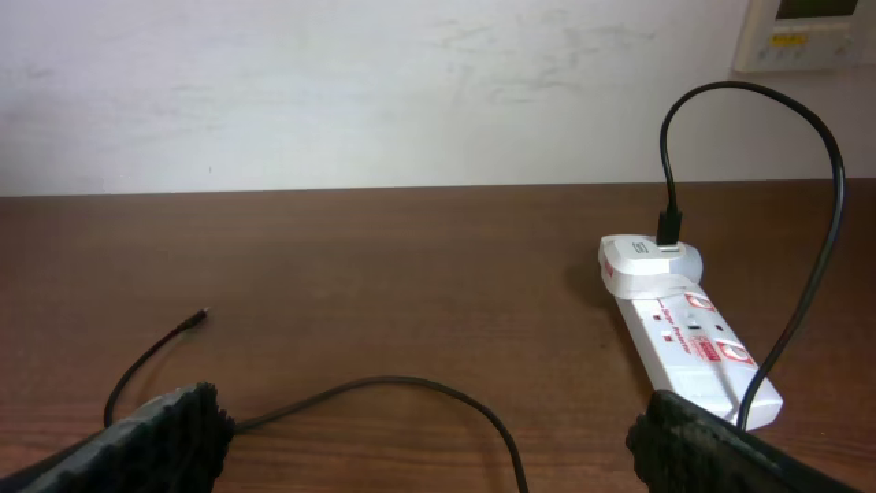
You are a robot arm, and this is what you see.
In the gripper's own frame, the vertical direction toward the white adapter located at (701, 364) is down.
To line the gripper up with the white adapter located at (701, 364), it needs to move 172 mm right.
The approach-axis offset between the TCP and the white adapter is 157 mm.
